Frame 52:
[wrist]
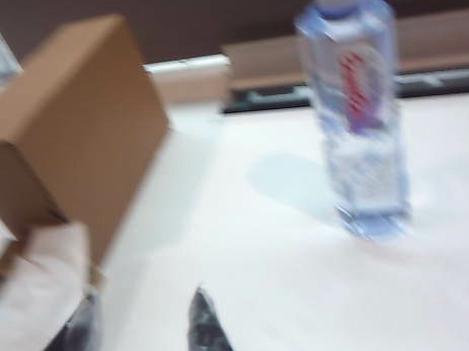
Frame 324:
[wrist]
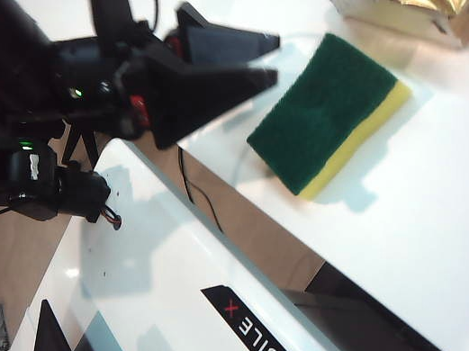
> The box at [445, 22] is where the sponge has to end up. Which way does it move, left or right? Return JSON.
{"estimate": "right"}
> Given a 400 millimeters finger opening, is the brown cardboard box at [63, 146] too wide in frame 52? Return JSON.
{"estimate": false}
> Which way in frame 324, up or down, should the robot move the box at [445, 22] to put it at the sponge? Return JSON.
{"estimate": "down"}
